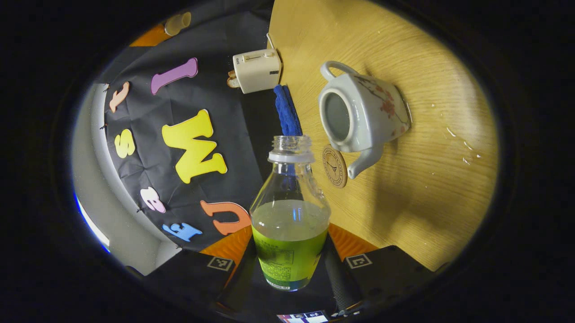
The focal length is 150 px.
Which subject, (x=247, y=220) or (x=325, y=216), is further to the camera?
(x=247, y=220)

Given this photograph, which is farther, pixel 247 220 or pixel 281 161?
pixel 247 220

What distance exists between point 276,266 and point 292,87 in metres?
0.475

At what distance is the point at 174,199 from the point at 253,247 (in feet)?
2.731

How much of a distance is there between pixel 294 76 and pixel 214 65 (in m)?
0.422

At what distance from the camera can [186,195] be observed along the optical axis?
0.624m

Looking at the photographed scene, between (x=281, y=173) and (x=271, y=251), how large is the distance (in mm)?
67

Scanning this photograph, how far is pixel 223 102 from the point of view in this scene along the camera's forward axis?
513 millimetres

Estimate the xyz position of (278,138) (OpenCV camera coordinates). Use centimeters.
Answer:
(-0.6, -2.0, 9.8)

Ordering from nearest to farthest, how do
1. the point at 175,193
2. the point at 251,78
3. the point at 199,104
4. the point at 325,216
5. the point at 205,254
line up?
the point at 205,254 → the point at 325,216 → the point at 251,78 → the point at 199,104 → the point at 175,193

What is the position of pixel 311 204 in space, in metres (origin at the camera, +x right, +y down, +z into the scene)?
(0.016, 0.030, 0.092)

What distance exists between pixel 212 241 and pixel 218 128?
2.682ft

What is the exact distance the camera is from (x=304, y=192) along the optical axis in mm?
93

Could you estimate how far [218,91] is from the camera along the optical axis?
0.492m

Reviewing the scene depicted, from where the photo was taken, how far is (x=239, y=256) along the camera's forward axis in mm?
74

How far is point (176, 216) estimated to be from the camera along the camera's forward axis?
66.2cm

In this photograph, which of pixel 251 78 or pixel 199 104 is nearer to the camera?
pixel 251 78

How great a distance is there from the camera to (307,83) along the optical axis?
11.27 inches

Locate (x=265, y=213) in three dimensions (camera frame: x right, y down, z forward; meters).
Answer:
(-0.015, 0.038, 0.091)

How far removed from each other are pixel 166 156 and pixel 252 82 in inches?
22.76

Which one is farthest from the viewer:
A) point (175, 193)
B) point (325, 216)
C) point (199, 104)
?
point (175, 193)

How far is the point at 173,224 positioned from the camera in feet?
2.234

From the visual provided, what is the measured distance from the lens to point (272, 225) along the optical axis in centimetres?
8.6
